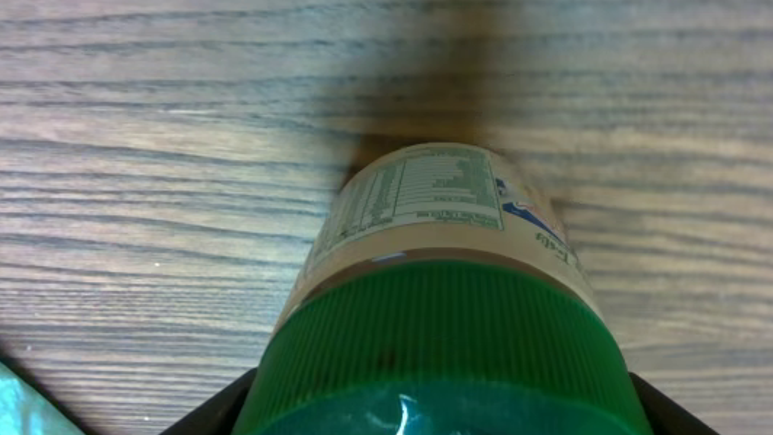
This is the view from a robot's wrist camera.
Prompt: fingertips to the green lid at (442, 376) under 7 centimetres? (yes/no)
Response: Yes.

